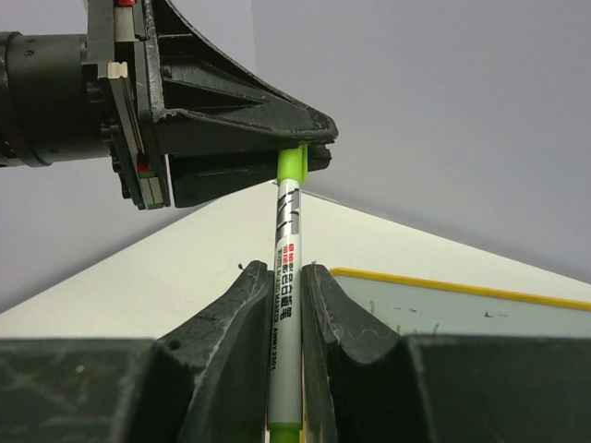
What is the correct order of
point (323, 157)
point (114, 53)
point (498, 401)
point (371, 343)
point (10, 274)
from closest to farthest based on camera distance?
point (498, 401), point (371, 343), point (114, 53), point (323, 157), point (10, 274)

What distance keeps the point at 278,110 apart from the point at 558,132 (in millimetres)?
566

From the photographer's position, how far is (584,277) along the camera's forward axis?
0.645 m

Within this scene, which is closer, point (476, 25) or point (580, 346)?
point (580, 346)

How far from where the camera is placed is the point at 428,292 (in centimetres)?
29.8

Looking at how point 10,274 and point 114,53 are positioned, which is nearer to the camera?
point 114,53

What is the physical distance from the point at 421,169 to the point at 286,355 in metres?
0.686

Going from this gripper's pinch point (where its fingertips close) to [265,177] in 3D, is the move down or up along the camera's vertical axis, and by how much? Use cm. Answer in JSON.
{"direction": "up", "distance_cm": 4.0}

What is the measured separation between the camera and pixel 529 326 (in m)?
0.283

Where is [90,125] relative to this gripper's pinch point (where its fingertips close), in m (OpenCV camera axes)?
(-0.085, -0.059, 0.021)

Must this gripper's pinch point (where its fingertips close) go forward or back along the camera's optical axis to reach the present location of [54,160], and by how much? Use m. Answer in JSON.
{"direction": "forward", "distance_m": 0.034}

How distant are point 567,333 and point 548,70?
0.437 metres

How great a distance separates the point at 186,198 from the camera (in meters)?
0.194

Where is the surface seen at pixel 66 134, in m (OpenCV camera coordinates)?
(-0.098, -0.037, 0.170)

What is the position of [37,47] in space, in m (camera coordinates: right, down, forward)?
(-0.107, -0.072, 0.164)

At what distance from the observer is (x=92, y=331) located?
21.29 inches

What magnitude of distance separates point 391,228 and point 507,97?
0.295 meters

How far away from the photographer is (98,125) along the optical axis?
0.171 meters

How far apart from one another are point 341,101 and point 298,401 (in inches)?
29.12

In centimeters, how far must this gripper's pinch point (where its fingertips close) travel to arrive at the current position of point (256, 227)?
62.9

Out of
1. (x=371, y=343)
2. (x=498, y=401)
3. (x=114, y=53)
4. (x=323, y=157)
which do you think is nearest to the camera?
(x=498, y=401)

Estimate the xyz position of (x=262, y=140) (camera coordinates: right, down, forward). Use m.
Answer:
(-0.014, -0.035, 0.174)

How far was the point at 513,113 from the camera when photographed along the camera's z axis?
0.607m

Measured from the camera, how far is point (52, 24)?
0.531m

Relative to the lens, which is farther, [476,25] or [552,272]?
[552,272]

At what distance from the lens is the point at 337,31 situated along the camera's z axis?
723mm

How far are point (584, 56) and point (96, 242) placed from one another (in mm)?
784
